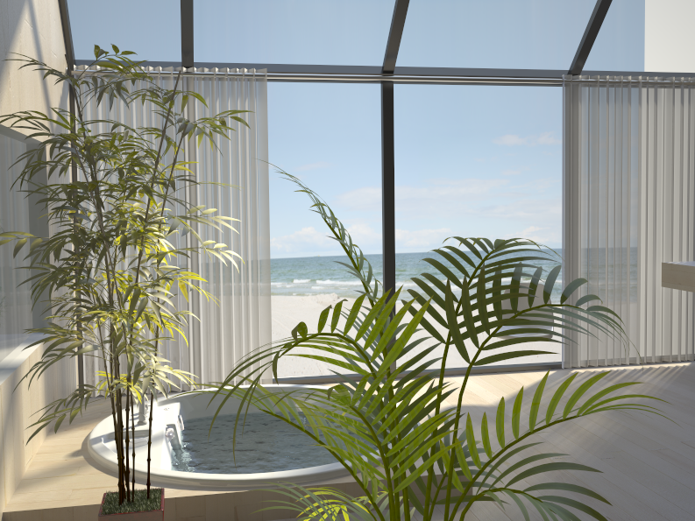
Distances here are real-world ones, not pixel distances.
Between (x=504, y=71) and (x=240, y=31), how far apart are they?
1059cm

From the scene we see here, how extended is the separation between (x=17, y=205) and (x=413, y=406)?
2.41 m

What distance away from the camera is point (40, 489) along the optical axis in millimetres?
3074

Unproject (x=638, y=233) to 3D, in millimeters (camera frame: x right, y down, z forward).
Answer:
(2089, -196, 5596)

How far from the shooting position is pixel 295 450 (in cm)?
385

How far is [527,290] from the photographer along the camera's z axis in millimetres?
5272

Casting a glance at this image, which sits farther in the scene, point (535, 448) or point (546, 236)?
point (546, 236)

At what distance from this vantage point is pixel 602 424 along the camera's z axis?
430 centimetres

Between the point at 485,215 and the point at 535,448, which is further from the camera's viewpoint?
the point at 485,215

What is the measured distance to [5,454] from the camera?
2912 mm

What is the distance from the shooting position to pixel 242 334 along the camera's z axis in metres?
5.06

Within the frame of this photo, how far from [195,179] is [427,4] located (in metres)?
11.8

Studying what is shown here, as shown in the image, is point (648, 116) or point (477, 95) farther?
point (477, 95)

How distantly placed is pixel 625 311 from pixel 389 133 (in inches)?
84.5

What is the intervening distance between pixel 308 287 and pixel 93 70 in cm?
1112

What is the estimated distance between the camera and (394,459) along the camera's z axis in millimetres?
1466

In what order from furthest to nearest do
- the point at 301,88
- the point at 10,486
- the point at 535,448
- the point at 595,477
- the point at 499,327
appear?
the point at 301,88
the point at 535,448
the point at 595,477
the point at 10,486
the point at 499,327

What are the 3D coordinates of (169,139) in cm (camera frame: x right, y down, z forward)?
(-60, -41, 259)

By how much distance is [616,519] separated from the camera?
3.04m

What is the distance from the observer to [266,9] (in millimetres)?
15117

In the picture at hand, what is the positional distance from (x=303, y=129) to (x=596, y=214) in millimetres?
10513

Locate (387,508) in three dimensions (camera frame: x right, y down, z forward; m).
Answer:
(0.16, 1.00, 3.16)

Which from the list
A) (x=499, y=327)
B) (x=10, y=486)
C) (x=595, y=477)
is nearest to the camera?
(x=499, y=327)
